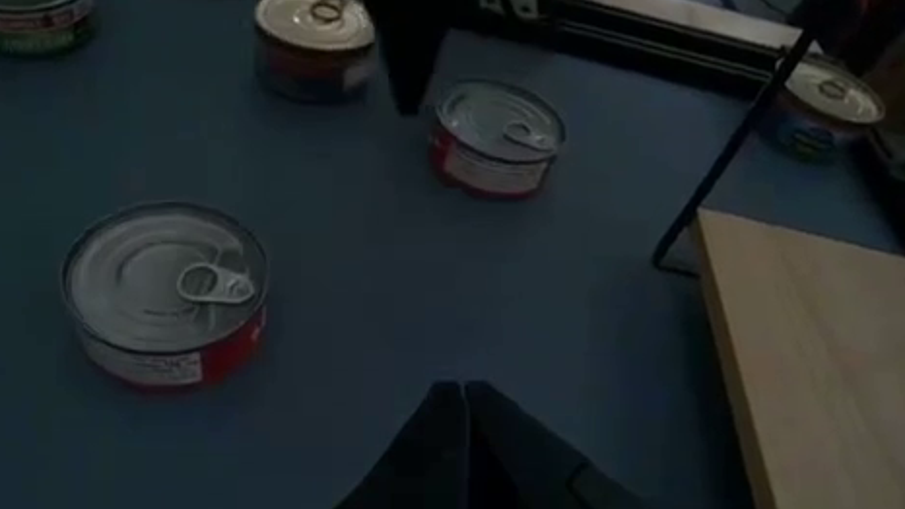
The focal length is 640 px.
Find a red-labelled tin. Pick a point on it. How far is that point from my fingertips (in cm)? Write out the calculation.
Where the fingertips would meet: at (460, 411), depth ≈ 10.9 cm
Red-labelled tin: at (167, 298), depth ≈ 26.5 cm
Ahead = object depth - fingertip depth = 26.5 - 10.9 = 15.6 cm
Right of the fingertips ≈ -10.7 cm
Down from the fingertips ≈ -2.0 cm
Total distance = √(ahead² + right² + down²) = √(15.6² + (-10.7)² + (-2.0)²) = 19.0 cm
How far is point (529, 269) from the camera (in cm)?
36.1
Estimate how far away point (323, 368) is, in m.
0.293
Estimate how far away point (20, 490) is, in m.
0.233
